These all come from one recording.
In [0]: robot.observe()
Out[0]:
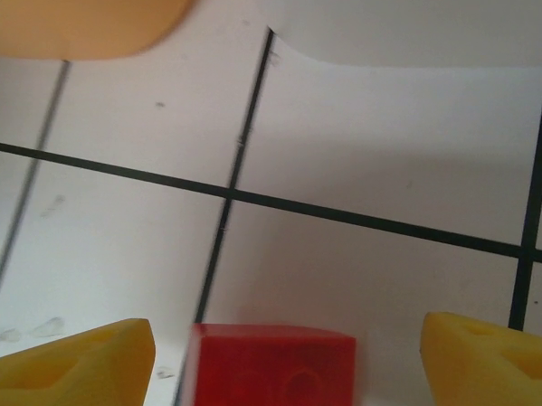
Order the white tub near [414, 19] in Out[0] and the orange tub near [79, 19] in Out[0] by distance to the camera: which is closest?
That would be the white tub.
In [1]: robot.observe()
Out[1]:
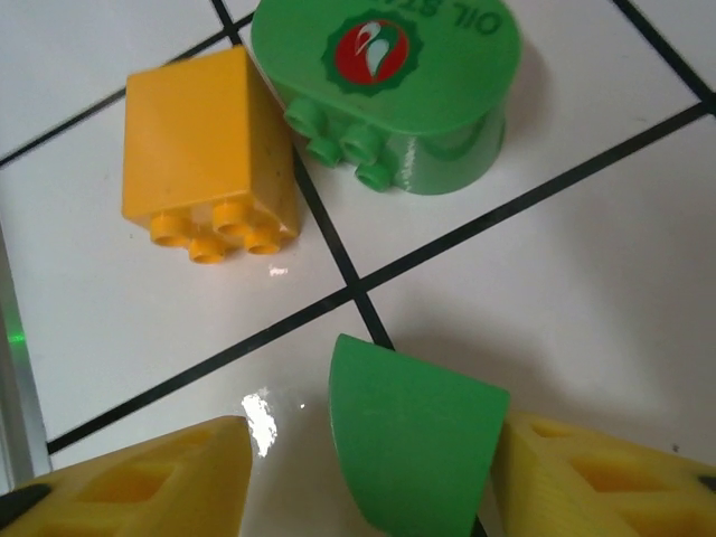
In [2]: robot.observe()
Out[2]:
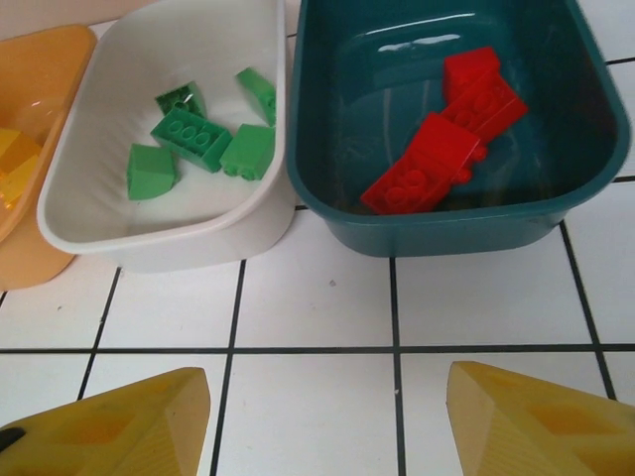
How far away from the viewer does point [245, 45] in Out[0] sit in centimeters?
Around 14.5 centimeters.
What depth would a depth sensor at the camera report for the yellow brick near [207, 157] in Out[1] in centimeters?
The camera is 9.8 centimeters from the yellow brick near [207, 157] in Out[1].
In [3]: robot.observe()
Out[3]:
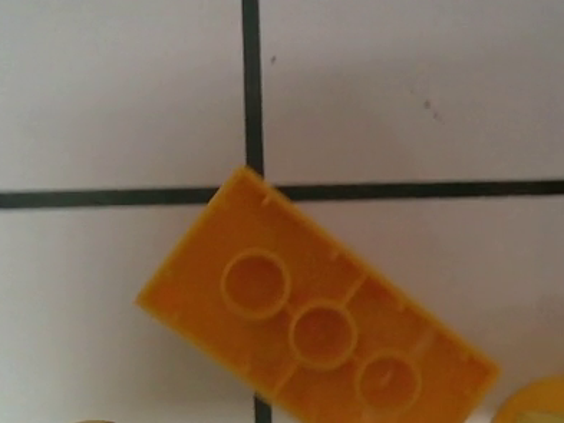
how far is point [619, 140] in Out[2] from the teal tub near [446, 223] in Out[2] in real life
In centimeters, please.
Close to 8.5 centimeters.
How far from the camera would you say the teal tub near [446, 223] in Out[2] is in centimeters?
Around 17.6 centimeters.
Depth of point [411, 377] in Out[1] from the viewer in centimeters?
Looks like 7.7 centimeters.
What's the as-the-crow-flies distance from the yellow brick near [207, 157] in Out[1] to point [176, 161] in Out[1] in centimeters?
approx 0.8 centimeters
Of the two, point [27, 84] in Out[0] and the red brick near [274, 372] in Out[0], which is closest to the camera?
The red brick near [274, 372] in Out[0].
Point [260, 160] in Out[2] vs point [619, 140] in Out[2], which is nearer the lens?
That would be point [619, 140] in Out[2].
